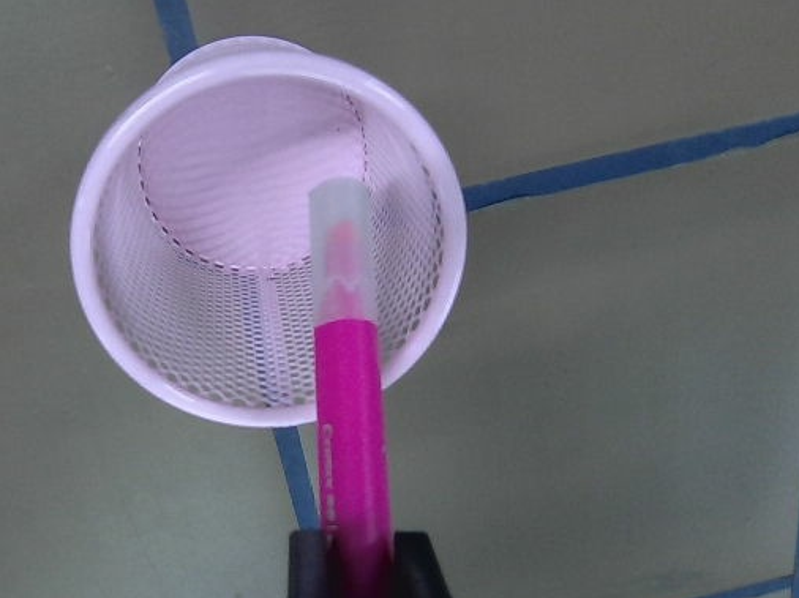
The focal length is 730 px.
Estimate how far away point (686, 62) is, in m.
0.258
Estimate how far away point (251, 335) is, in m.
0.221
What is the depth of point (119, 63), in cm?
23.6
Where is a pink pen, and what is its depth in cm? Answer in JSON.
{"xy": [349, 382], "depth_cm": 16.5}
